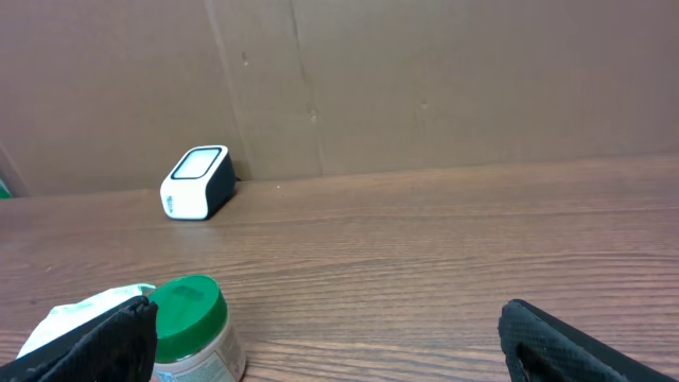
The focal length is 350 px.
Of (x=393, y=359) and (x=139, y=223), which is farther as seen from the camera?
(x=139, y=223)

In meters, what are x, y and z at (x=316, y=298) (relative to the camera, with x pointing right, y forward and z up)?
(-0.021, 0.367, -0.117)

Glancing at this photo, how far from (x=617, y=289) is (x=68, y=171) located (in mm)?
1011

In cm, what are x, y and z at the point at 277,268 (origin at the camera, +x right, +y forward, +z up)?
(-7.2, 42.3, -9.8)

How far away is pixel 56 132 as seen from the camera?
743 millimetres

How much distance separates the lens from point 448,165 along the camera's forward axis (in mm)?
616

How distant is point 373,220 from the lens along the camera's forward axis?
1.622 feet

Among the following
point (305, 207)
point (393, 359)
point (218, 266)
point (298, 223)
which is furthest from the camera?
point (305, 207)

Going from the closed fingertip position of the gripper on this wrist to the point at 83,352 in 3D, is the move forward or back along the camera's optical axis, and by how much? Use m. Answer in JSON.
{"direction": "back", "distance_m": 0.027}

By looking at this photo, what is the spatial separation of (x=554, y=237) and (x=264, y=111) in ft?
1.611

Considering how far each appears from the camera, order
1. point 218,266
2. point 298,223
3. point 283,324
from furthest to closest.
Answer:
point 298,223 > point 218,266 > point 283,324

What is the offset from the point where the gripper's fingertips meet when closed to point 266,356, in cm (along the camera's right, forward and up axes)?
(-6.3, 21.5, -11.6)

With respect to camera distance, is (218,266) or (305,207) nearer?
(218,266)

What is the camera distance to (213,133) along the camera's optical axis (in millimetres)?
669

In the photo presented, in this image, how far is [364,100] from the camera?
0.588 meters

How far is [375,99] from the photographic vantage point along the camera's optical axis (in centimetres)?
58.4

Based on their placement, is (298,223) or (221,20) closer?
(298,223)

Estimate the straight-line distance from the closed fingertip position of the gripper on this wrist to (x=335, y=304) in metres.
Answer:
0.273

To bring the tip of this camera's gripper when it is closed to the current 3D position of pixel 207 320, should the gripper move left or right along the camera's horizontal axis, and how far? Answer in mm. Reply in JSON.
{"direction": "left", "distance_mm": 94}

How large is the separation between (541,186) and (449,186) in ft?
0.432

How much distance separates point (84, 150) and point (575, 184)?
0.944 m

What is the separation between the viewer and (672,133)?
53.3 centimetres

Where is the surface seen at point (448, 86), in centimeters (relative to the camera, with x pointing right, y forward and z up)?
(18.1, 55.5, 16.7)

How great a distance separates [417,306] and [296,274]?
147 mm

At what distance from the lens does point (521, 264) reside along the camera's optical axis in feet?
1.206

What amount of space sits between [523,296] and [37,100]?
0.939 metres

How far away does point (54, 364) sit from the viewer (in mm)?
61
